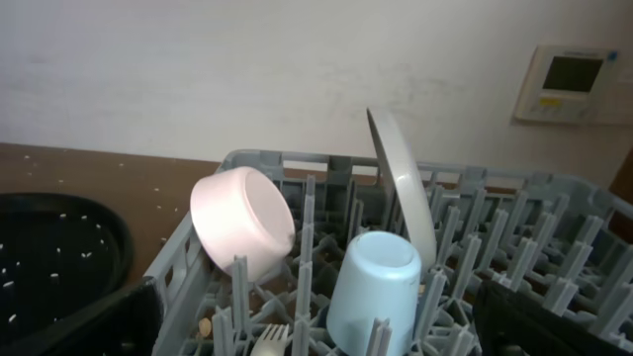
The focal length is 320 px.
I want to know how far point (x=418, y=296) is from the camera.
(a) 103 cm (b) 42 cm (c) 66 cm (d) 27 cm
-> d
I want to know how far point (x=79, y=108) is from the camera.
(a) 28 cm (b) 13 cm (c) 62 cm
-> c
I want to know how far point (x=227, y=138) is from the camera.
(a) 34 cm (b) 115 cm (c) 63 cm
-> c
